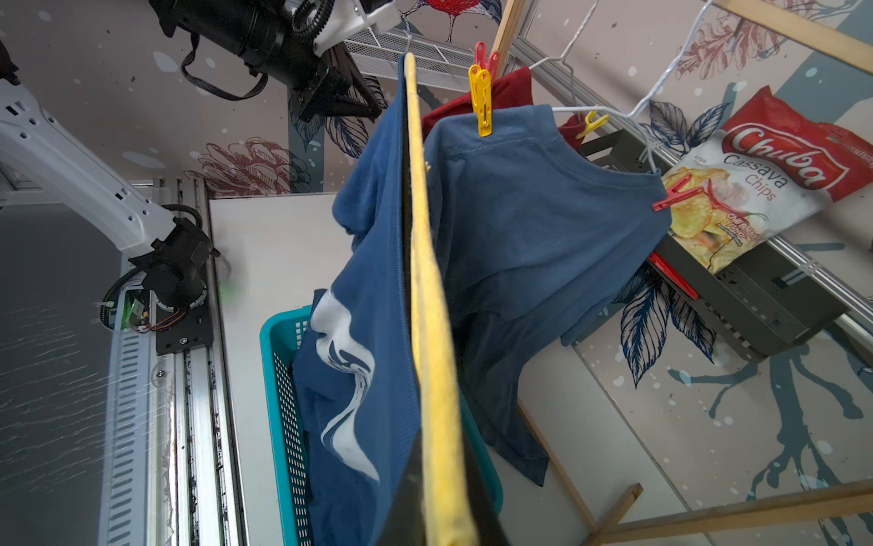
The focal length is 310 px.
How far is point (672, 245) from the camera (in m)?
0.45
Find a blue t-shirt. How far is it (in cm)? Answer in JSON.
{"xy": [547, 226], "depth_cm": 41.5}
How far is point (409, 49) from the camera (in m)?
0.68
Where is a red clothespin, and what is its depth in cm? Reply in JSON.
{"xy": [677, 196], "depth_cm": 39.7}
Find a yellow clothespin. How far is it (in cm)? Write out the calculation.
Position in the image: (483, 82)
Endpoints: (478, 65), (486, 135)
Apparent size = sqrt((486 - 478)^2 + (135 - 65)^2) = 70 px
True size ≈ 6.5 cm
Distance from the camera = focal length * true size / apparent size = 310 * 6.5 / 70 = 28.8 cm
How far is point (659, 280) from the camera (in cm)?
64.1
